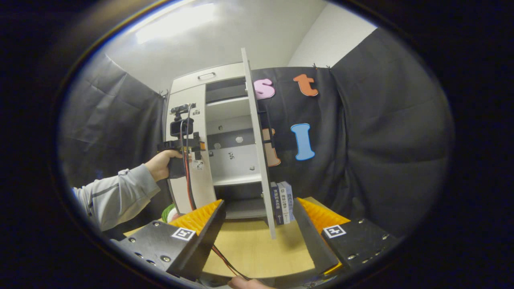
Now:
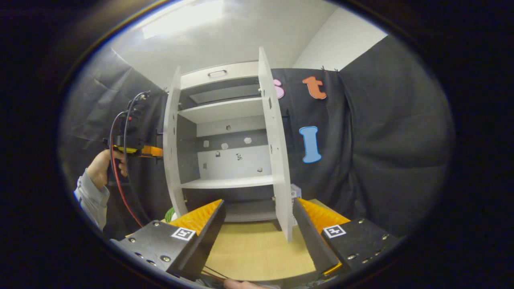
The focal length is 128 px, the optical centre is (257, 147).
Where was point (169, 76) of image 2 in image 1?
[163, 80]
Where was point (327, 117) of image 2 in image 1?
[320, 114]
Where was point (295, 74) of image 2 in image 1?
[286, 72]
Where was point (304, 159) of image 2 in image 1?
[297, 157]
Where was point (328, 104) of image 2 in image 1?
[320, 101]
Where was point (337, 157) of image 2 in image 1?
[331, 154]
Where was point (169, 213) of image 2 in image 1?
[166, 212]
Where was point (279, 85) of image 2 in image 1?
[270, 84]
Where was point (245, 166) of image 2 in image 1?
[237, 164]
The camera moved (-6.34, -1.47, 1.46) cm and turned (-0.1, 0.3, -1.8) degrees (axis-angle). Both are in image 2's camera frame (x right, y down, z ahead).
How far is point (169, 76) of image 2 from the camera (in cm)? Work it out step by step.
Match in image 1: (163, 80)
Lens distortion: too large to triangulate
Depth ~ 136.5 cm
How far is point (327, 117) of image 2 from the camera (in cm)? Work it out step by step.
Match in image 1: (320, 114)
Lens distortion: too large to triangulate
Depth ~ 92.5 cm
